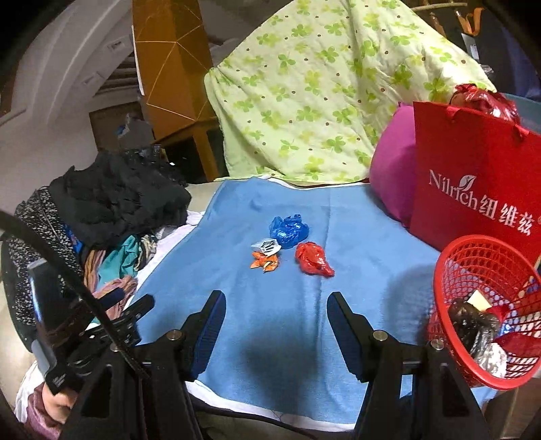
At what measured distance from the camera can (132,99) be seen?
3036mm

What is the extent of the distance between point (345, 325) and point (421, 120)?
415 mm

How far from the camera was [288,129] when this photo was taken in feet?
3.334

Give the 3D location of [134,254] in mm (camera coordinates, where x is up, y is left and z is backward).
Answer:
(-59, 519, -647)

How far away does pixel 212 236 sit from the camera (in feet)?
2.303

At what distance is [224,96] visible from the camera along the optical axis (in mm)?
999

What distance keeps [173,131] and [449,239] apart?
1385 mm

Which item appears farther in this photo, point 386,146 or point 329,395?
point 386,146

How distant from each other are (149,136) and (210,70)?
11.496 feet

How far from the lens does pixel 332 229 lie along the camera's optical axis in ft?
1.809

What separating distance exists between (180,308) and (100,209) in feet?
1.916

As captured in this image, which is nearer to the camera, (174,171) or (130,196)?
(130,196)

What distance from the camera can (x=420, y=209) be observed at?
390mm

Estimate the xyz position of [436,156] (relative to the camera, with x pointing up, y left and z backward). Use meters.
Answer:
(0.156, -0.311, -0.283)

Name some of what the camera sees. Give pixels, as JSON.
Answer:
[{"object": "red plastic mesh basket", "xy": [487, 311]}]

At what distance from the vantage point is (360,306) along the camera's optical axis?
1.088 ft

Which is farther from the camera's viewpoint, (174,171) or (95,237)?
(174,171)

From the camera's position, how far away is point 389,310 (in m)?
0.305
